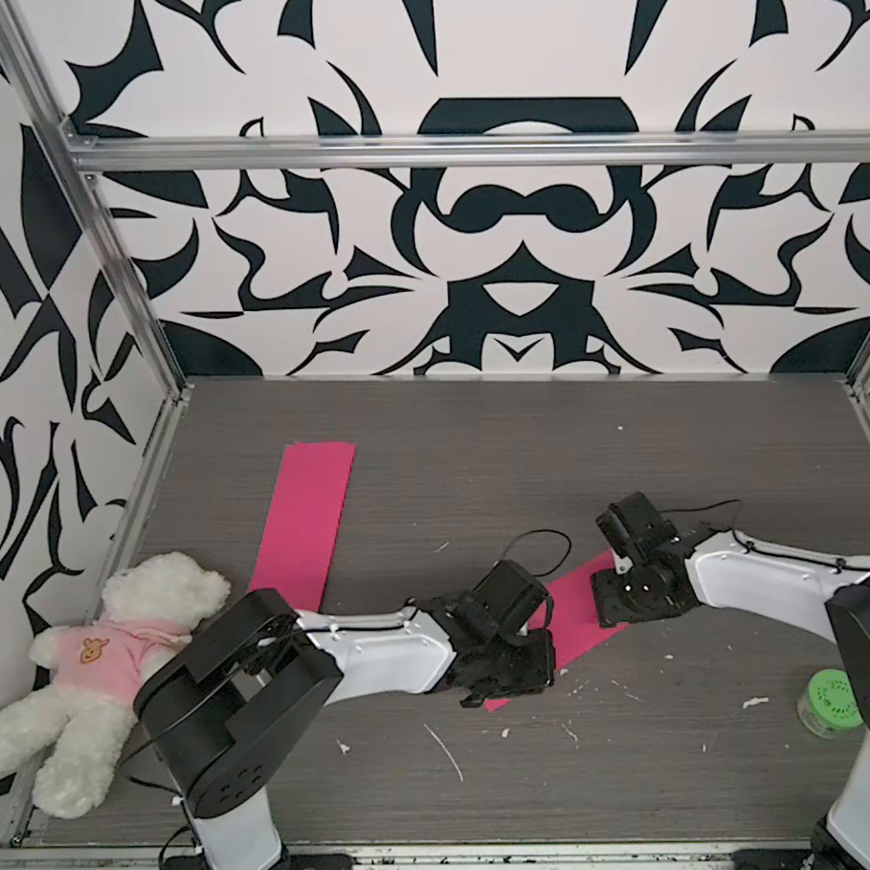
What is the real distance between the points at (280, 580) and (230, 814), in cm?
50.8
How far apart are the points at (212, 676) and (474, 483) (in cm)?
64.2
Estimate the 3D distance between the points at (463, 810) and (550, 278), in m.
0.749
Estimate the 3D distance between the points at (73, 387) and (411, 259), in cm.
50.7
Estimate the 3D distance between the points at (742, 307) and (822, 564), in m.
0.688
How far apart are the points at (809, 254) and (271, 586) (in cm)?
92.6
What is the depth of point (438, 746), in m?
0.856
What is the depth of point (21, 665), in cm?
87.1
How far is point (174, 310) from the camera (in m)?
1.157
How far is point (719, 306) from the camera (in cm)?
116.5
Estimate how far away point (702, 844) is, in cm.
79.0
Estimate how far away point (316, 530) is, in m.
1.029
